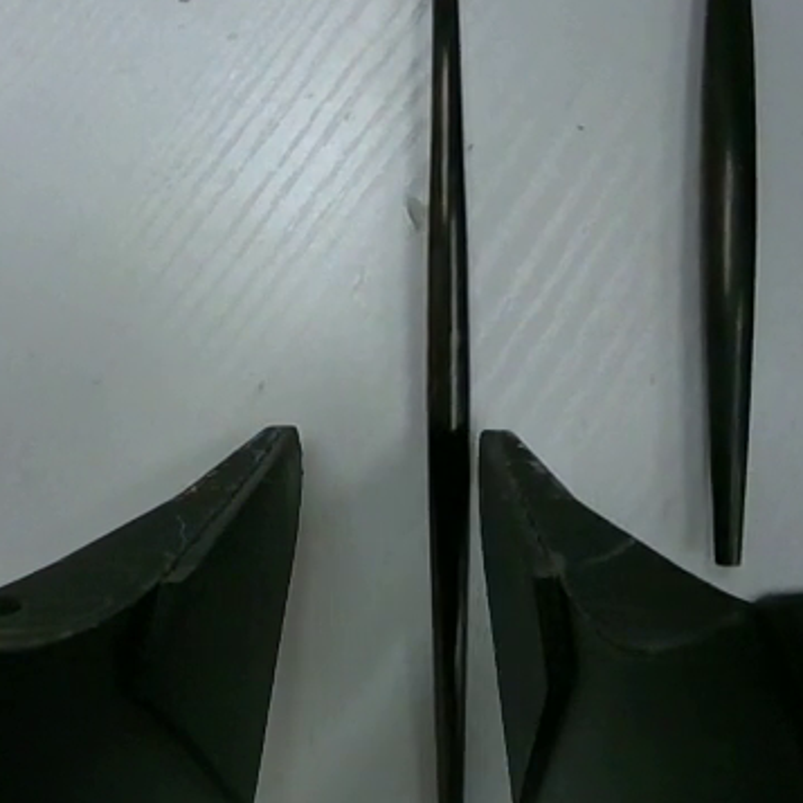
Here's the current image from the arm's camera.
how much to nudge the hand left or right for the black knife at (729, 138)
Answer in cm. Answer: Seen from the wrist camera, the black knife at (729, 138) is offset from the fingertips by 5.8 centimeters right.
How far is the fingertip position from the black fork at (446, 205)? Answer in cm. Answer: The separation between the fingertips and the black fork at (446, 205) measures 4.3 centimeters.
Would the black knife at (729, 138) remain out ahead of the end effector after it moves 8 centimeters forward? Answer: Nope
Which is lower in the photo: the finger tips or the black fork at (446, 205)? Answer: The finger tips are lower in the photo.
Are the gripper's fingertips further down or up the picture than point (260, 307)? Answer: In the picture, the gripper's fingertips appear further down.
